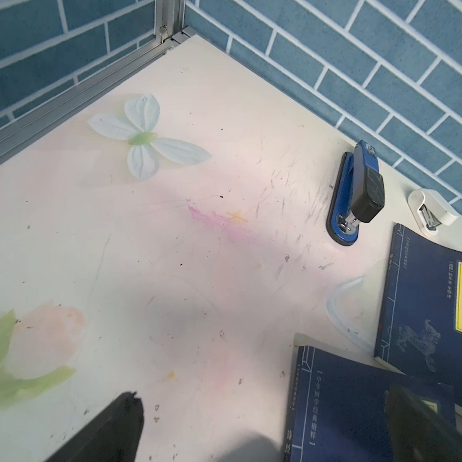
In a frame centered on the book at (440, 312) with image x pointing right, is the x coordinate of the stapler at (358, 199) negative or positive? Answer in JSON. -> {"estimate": "negative"}
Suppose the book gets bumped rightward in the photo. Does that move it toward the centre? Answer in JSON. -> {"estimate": "no"}
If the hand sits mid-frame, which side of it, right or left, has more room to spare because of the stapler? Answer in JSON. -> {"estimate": "left"}
